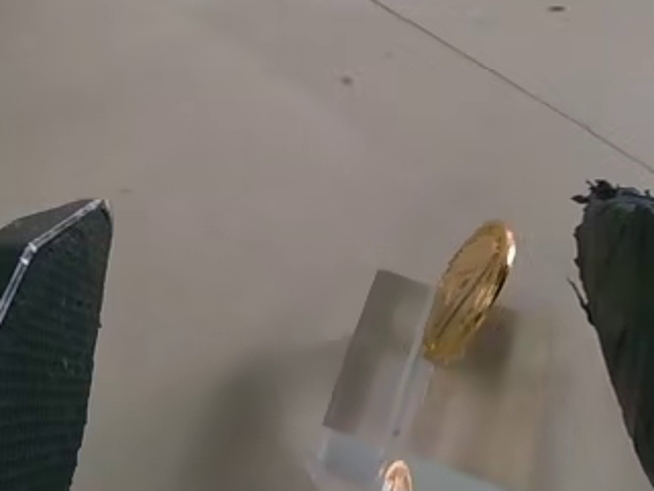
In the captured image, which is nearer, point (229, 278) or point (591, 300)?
point (591, 300)

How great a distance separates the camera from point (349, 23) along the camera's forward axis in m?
0.204

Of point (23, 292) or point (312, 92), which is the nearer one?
point (23, 292)

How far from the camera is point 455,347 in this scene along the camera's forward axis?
13.5 centimetres

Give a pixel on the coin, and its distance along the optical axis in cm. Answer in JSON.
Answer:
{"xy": [471, 288], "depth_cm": 13.1}

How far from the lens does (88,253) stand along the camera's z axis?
9.4 cm

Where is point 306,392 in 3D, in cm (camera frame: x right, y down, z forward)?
(-0.4, 2.4, 13.4)

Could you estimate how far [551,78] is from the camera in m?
0.196

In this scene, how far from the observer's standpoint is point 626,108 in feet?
0.627

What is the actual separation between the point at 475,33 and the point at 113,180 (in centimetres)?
10.2

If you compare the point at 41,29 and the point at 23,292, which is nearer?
the point at 23,292

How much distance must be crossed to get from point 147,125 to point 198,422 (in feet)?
0.234

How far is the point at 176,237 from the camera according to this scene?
15.2 centimetres

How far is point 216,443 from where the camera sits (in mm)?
127

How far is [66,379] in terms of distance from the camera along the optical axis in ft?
0.274

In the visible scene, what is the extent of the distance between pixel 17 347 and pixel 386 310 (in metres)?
0.084

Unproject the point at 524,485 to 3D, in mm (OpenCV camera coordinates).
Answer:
(30, 36, 129)
